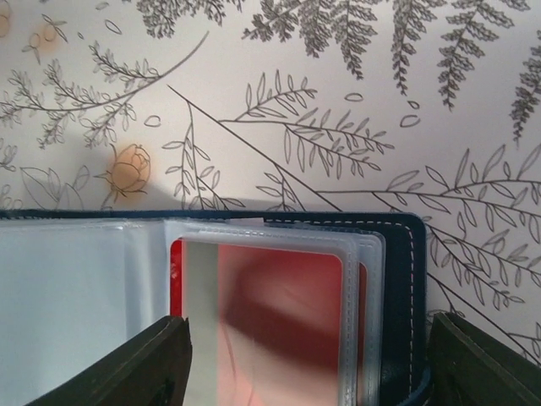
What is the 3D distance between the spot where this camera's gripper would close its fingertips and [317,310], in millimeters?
7

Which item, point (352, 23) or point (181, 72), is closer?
point (352, 23)

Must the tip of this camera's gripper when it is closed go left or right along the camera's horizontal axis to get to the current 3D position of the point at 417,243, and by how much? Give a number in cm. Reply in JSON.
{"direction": "right", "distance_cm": 2.8}

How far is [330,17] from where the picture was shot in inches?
3.99

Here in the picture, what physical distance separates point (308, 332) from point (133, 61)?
110mm

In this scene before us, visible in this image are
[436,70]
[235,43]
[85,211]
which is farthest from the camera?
[85,211]

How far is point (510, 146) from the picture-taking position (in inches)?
3.27

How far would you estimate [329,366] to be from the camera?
0.319ft

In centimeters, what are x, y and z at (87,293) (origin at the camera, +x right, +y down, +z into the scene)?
(-6.2, 3.1, 12.9)

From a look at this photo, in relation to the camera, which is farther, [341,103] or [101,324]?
[101,324]

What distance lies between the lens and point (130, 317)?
127 mm

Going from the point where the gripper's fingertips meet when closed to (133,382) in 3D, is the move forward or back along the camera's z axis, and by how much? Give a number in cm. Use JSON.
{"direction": "back", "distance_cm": 2.3}

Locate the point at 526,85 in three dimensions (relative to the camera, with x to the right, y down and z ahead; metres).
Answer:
(0.061, -0.028, 0.081)

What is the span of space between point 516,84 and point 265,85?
68 mm

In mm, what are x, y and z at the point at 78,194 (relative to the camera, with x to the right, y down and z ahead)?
(-74, -3, 149)

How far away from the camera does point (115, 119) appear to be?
13.8 centimetres

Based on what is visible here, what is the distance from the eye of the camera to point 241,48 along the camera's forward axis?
0.375ft

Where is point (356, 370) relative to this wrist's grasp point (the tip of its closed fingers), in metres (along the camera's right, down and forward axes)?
(0.012, 0.011, 0.002)

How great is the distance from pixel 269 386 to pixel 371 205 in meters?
0.06

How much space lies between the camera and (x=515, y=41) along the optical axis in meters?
0.08

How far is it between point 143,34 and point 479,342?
0.450 ft

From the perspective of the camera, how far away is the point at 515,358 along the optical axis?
0.06 metres

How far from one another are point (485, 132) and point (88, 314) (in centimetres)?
13.6

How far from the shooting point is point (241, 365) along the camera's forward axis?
0.356 ft

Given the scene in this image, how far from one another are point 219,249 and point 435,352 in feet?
0.22

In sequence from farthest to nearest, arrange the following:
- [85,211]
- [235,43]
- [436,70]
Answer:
1. [85,211]
2. [235,43]
3. [436,70]

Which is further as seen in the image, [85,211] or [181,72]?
[85,211]
